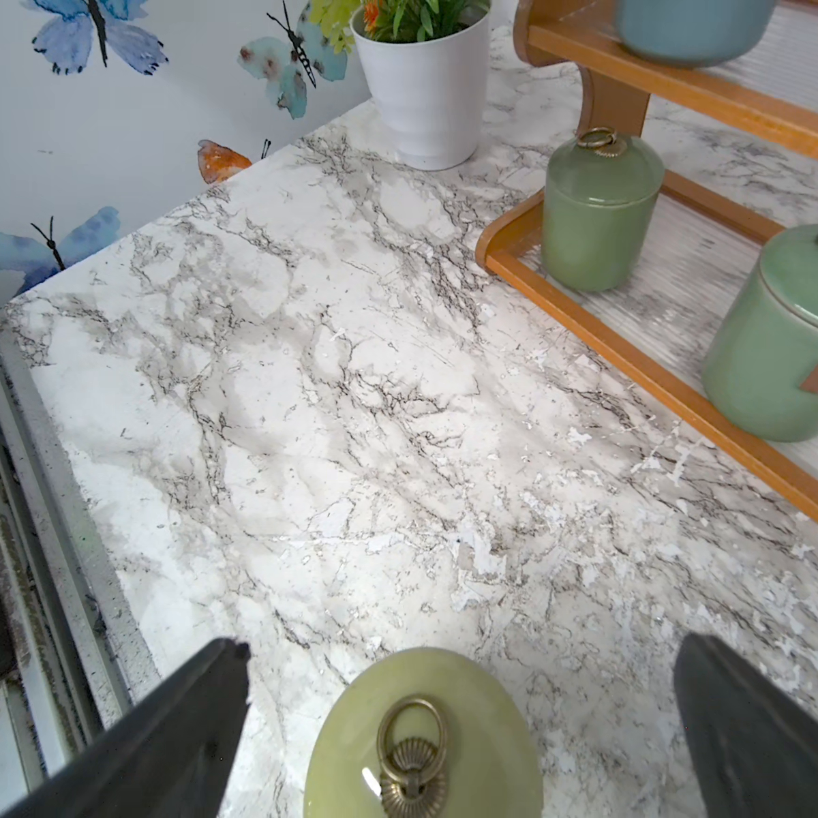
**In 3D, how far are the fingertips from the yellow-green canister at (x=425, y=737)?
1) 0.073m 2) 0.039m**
1

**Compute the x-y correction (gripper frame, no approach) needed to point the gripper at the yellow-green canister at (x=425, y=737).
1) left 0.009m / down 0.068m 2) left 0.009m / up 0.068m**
1

